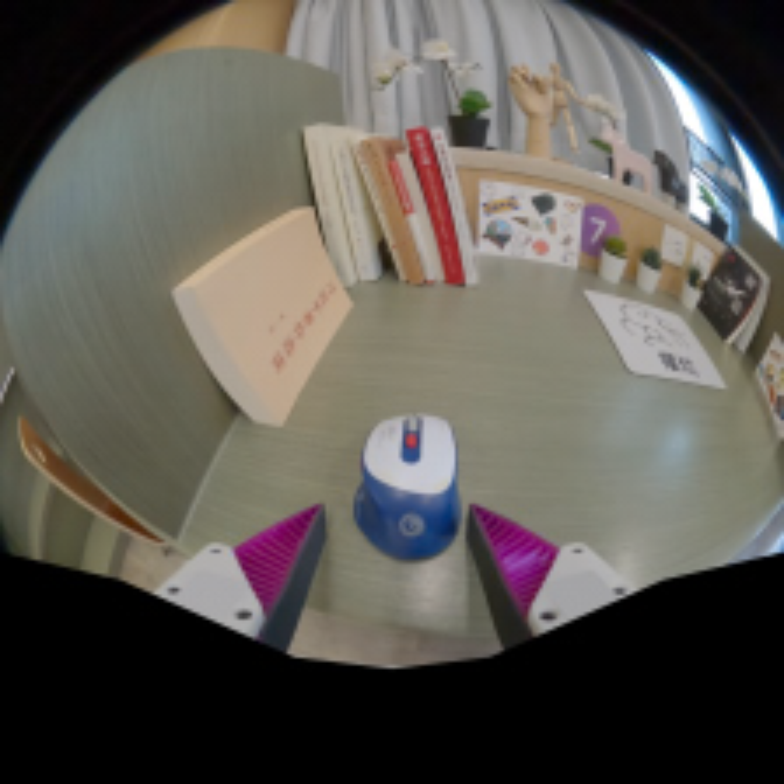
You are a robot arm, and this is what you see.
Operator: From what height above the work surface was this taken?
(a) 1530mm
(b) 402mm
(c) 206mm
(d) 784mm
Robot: (c)
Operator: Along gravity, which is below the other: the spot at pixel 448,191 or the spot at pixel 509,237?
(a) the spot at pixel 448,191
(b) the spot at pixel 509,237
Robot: (b)
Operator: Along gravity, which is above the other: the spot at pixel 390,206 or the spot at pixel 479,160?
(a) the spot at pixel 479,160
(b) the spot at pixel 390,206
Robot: (a)
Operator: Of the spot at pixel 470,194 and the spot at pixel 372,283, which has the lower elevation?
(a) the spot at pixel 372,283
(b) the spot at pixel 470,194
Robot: (a)
